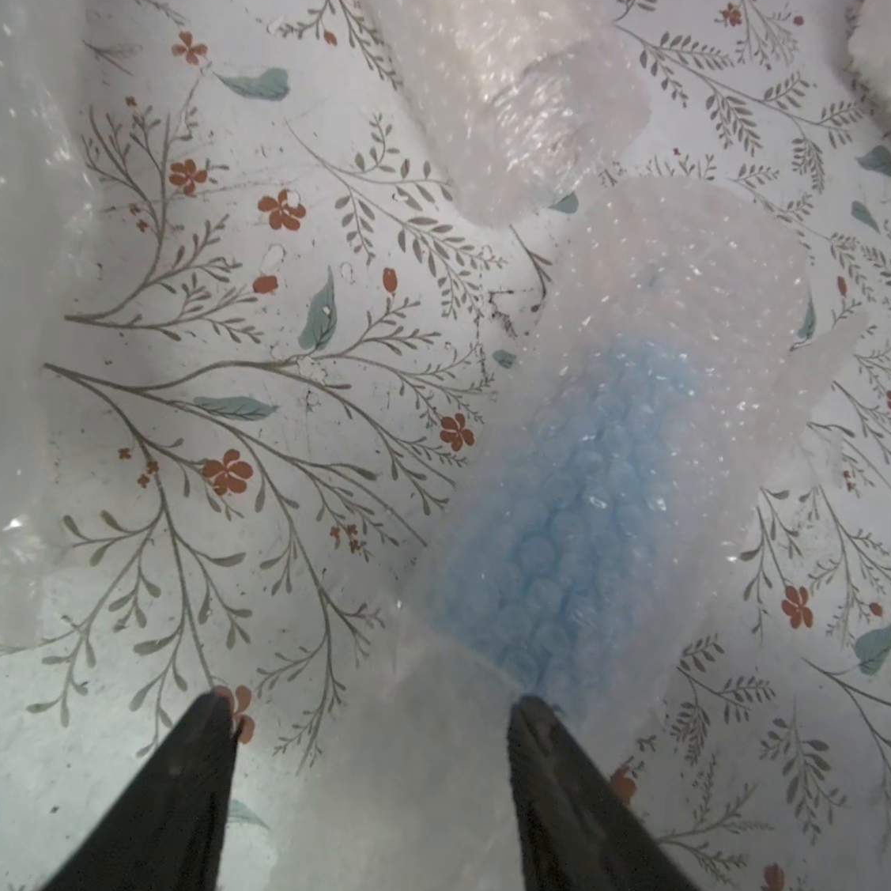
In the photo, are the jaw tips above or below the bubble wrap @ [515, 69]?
Below.
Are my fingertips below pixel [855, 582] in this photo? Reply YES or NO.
YES.
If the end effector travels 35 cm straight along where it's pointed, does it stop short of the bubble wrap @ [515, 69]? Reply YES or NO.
NO.
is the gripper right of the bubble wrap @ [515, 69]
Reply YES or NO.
NO.
